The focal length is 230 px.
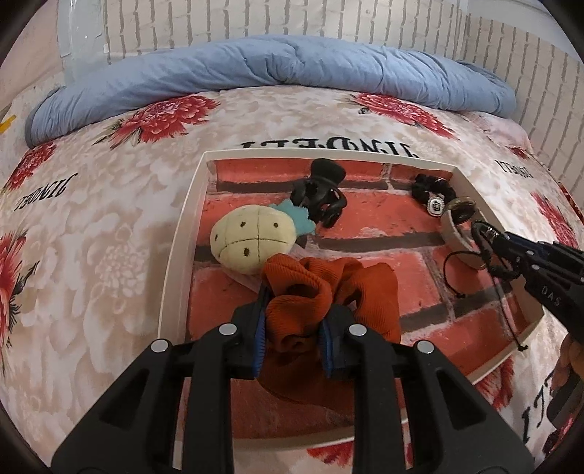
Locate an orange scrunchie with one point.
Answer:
(329,284)

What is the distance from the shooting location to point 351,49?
50.9 centimetres

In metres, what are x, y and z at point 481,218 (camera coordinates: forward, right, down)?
(0.182, 0.206, -0.014)

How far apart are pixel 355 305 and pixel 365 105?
517mm

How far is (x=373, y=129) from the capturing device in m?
0.348

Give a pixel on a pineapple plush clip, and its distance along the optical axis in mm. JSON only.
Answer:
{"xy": [252, 241], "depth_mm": 130}

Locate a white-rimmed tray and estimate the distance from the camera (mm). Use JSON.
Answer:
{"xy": [183, 233], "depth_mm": 148}

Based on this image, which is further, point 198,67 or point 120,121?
point 198,67

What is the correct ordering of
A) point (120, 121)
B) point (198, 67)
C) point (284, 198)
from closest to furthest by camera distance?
point (284, 198), point (120, 121), point (198, 67)

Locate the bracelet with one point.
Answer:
(485,255)

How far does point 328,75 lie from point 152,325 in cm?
63.7

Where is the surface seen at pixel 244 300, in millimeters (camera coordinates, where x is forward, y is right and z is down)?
(147, -33, 46)

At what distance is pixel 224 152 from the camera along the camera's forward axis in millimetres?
214

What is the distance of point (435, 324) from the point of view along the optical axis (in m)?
0.140

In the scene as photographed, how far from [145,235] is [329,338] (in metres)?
0.185

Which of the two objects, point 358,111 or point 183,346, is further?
point 358,111

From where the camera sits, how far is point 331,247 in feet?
0.595

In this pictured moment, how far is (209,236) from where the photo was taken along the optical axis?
0.179 m

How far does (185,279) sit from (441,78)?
2.917 feet

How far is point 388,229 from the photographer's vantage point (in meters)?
0.200

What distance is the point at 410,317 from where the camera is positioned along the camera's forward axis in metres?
0.145
